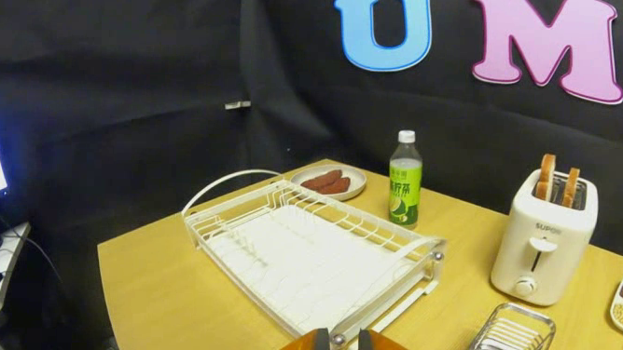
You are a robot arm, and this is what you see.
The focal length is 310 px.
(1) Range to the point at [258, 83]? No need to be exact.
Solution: 109 centimeters
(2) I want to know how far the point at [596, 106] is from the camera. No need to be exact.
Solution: 41 centimeters
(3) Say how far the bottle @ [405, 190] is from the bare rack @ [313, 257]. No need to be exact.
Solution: 21 centimeters
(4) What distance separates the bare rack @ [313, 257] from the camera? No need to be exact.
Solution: 48 centimeters
